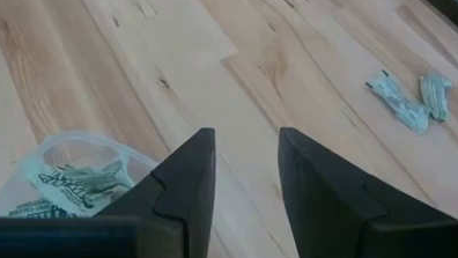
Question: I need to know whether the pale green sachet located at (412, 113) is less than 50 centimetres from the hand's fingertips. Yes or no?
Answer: yes

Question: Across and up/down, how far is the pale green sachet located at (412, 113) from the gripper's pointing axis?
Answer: 15.6 centimetres to the right / 8.3 centimetres down

